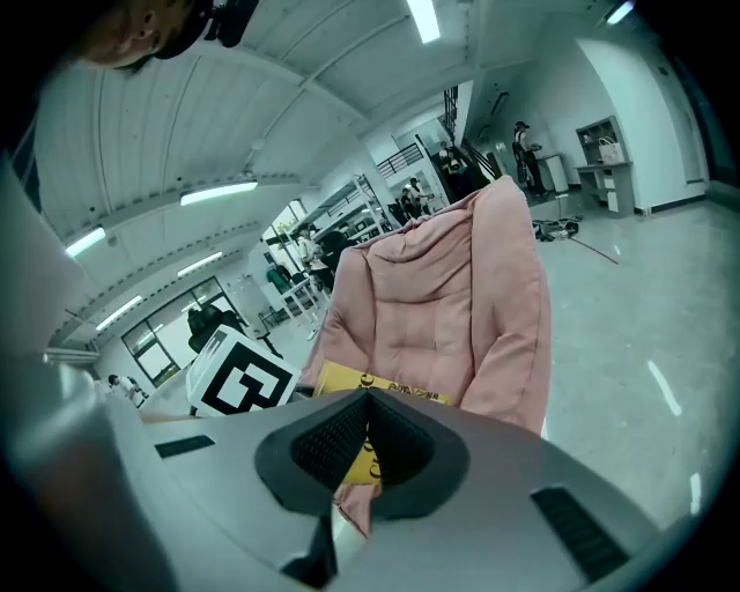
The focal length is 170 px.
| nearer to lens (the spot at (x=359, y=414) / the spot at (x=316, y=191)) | spot at (x=359, y=414) |
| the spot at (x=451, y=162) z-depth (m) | 3.71 |
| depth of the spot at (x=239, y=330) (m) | 1.48 |
